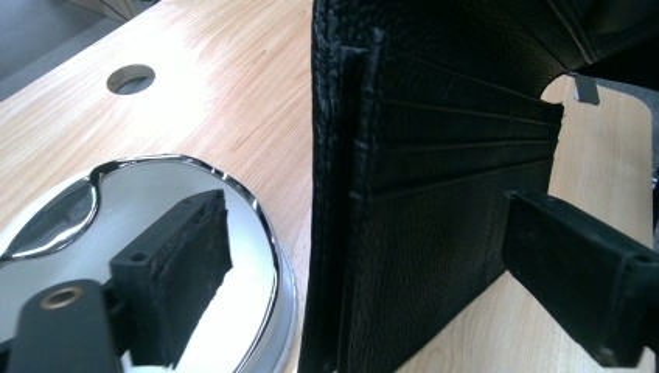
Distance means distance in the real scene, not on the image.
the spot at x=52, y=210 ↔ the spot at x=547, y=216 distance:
0.180 m
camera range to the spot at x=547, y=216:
0.080 m
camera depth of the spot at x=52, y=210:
0.141 m
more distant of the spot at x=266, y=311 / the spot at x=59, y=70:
the spot at x=59, y=70
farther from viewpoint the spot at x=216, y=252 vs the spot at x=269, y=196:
the spot at x=269, y=196
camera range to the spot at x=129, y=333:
0.064 m
